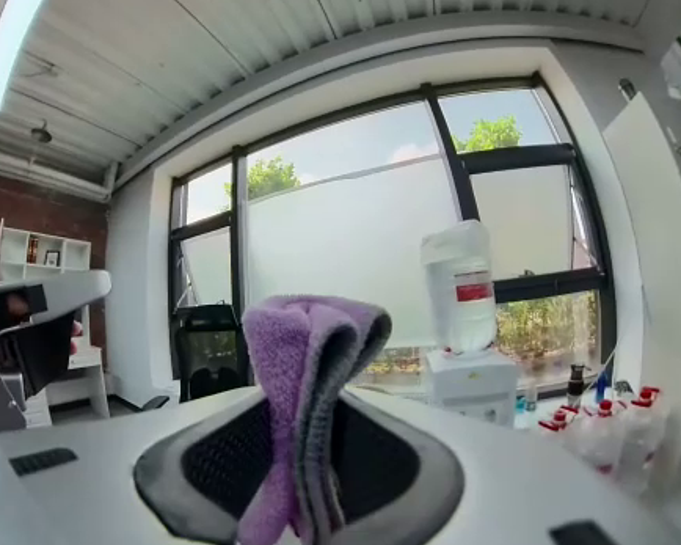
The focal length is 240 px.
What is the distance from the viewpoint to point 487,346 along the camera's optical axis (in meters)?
0.823

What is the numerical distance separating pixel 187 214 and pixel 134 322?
49.71 inches

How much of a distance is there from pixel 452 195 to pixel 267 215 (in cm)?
135.7

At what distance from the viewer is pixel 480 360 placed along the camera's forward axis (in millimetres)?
775

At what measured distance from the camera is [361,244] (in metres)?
1.585

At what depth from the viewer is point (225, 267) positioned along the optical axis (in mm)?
1928

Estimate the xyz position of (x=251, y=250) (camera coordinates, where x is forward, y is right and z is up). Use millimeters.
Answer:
(1839, -723, 184)

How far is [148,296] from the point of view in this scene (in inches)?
69.05

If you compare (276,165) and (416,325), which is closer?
(416,325)

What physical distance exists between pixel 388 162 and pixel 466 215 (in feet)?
2.092

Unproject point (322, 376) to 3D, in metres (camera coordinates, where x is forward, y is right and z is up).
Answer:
(0.088, -0.006, -0.041)

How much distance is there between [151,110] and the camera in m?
1.440

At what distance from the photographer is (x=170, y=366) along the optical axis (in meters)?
1.866

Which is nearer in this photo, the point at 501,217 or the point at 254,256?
the point at 501,217

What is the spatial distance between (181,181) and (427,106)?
2.459 m

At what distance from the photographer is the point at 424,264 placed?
91.3 centimetres

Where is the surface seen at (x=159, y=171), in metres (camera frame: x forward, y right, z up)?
(1.904, -1.848, 1.072)

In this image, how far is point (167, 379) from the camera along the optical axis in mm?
1807

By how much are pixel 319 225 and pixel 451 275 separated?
42.37 inches

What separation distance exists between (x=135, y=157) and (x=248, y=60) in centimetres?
169.7
